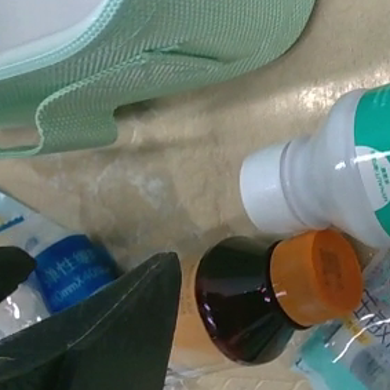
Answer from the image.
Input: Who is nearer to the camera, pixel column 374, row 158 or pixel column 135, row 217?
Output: pixel column 374, row 158
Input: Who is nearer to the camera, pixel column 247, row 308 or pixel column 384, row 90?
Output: pixel column 384, row 90
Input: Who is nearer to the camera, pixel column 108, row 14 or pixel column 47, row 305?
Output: pixel column 108, row 14
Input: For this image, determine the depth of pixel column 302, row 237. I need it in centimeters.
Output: 16.3
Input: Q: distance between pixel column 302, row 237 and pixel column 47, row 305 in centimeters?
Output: 14.0
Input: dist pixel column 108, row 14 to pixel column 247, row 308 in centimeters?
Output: 9.3
